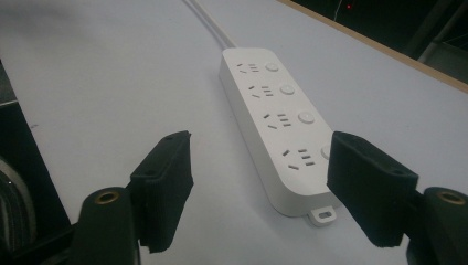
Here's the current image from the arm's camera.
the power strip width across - 7 cm
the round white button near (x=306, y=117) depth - 21 cm
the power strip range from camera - 20 cm
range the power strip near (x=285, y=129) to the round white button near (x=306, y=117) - 3 cm
